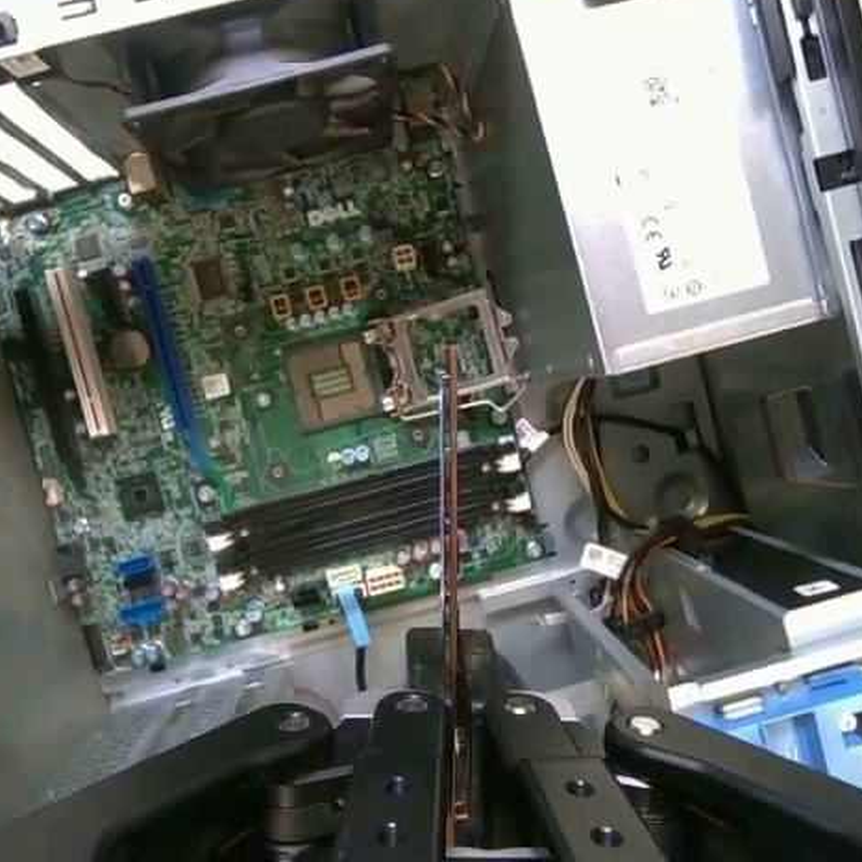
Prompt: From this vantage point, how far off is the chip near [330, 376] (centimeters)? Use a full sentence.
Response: Seen from the camera, the chip near [330, 376] lies at a depth of 37.6 centimeters.

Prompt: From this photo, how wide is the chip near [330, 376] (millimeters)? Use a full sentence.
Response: A grasp on the chip near [330, 376] requires a jaw opening of about 39 millimeters.

